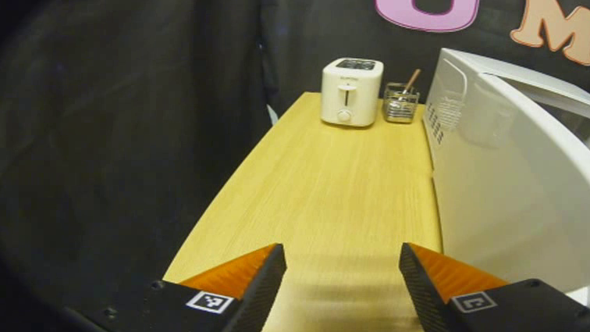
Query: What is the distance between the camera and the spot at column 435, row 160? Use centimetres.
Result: roughly 38.5 cm
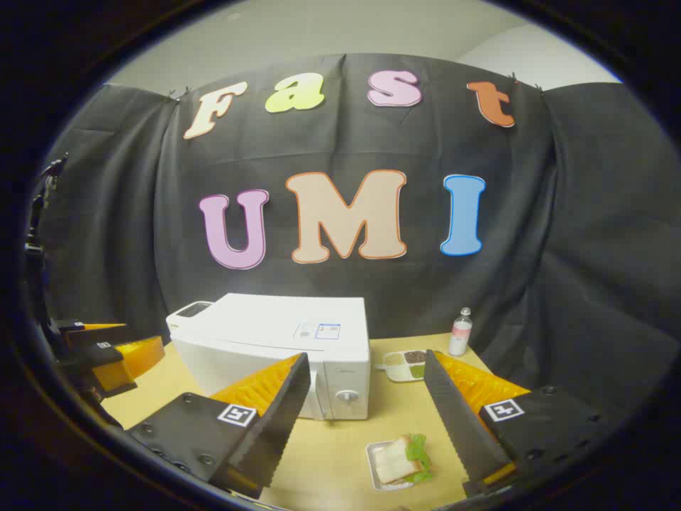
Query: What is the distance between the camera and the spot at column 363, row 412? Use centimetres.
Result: roughly 37.5 cm
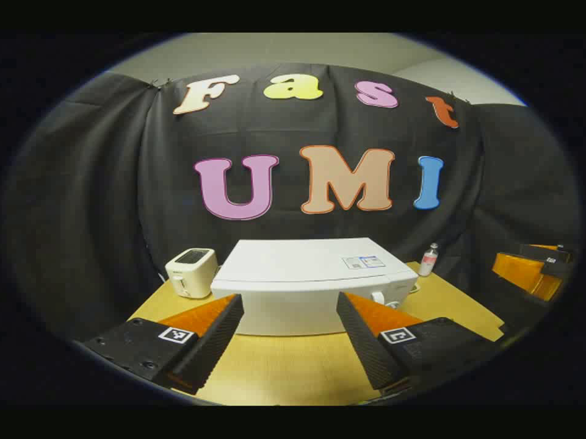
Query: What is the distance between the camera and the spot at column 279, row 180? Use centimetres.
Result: roughly 66.0 cm
